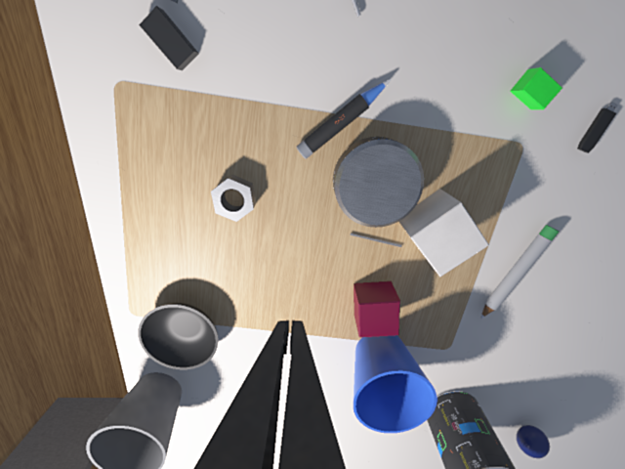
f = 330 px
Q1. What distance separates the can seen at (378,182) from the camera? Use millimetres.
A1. 312

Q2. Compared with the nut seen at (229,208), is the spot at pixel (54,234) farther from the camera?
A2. Yes.

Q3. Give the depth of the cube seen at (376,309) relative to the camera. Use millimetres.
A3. 353

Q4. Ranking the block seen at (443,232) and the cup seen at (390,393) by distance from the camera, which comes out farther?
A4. cup

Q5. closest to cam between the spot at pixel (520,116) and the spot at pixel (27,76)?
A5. spot at pixel (520,116)

